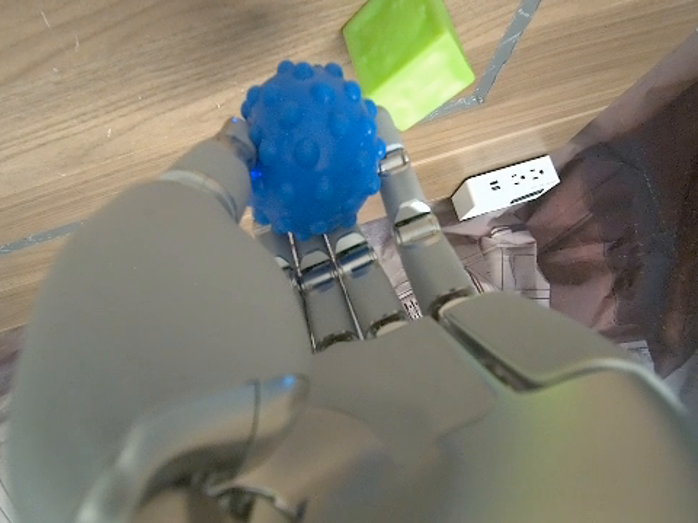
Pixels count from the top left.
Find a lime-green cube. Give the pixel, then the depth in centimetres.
<407, 54>, 18.5 cm
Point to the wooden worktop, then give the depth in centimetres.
<32, 131>, 19.9 cm
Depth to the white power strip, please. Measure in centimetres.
54.2 cm
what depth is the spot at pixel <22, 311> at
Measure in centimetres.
48.4 cm
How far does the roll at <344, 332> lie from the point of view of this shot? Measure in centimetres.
Not in this picture
